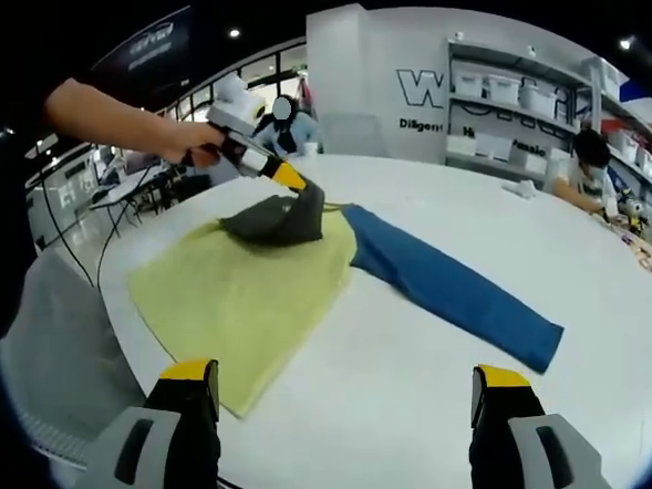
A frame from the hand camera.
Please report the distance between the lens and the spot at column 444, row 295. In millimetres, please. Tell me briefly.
250 millimetres from the camera.

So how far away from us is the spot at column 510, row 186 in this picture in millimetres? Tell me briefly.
Looks like 652 millimetres.

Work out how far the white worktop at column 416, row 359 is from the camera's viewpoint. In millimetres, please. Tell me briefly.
Depth: 184 millimetres.

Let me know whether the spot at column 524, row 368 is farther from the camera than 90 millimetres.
yes

